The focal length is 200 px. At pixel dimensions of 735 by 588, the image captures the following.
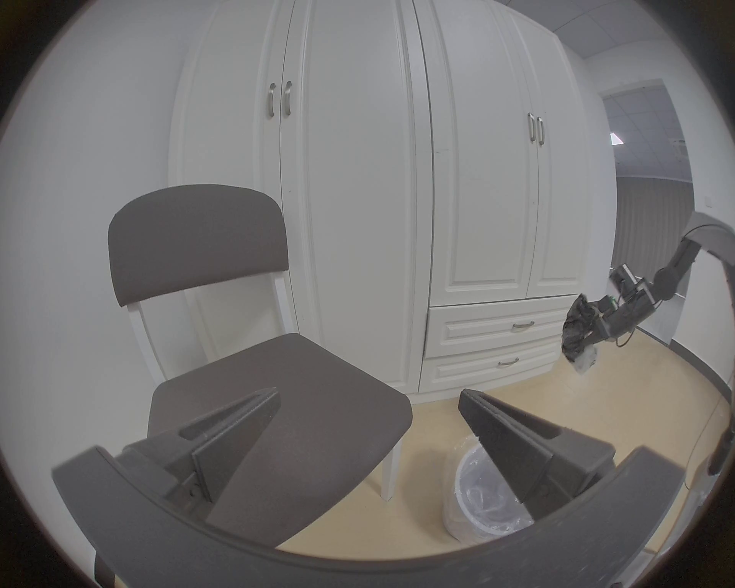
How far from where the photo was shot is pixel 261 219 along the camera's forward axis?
400mm

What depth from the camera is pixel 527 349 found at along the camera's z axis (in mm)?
695

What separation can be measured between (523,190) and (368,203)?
1.660ft

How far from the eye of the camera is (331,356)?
39.7 centimetres

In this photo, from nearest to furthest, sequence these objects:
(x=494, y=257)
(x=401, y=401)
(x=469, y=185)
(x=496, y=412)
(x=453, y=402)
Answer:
1. (x=496, y=412)
2. (x=401, y=401)
3. (x=469, y=185)
4. (x=494, y=257)
5. (x=453, y=402)

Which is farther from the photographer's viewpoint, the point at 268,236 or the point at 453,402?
the point at 453,402

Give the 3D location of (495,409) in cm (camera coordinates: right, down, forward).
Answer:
(5.1, 4.6, 6.4)

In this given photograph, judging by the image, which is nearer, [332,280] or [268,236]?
[268,236]

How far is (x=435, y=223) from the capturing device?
513 millimetres

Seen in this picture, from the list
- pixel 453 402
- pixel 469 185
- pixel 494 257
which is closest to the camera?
pixel 469 185

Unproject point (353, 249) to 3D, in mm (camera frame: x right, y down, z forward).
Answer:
(-36, -123, 523)

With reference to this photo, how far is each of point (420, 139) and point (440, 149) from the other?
0.06 m

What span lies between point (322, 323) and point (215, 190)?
445 millimetres

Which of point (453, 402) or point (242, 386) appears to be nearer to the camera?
point (242, 386)

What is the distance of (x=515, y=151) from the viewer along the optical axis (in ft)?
1.45

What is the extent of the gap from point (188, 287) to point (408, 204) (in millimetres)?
546

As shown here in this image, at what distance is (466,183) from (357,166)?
307 mm

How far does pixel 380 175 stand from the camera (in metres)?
0.46

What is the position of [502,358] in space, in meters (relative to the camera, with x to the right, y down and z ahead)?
(0.560, 0.263, 0.696)

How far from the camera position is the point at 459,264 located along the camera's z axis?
1.827ft

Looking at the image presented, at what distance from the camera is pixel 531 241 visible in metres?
0.55

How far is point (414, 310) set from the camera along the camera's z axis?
23.45 inches

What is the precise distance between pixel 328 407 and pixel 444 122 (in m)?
0.71
